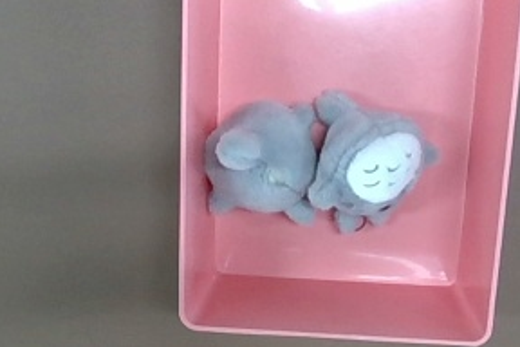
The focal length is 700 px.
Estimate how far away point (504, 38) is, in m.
0.52
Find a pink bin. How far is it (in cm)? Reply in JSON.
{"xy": [389, 2], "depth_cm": 58.2}
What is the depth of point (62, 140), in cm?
61.6
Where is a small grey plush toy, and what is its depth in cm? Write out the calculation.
Pixel: (260, 152)
Edges: (204, 159), (314, 163)
Apparent span = √((314 − 204)² + (163 − 159)²) = 110 px
Physical span ≈ 8.7 cm
Distance = focal length × physical span ÷ apparent span = 700 × 8.7 ÷ 110 = 55.4 cm
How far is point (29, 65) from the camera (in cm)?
60.2
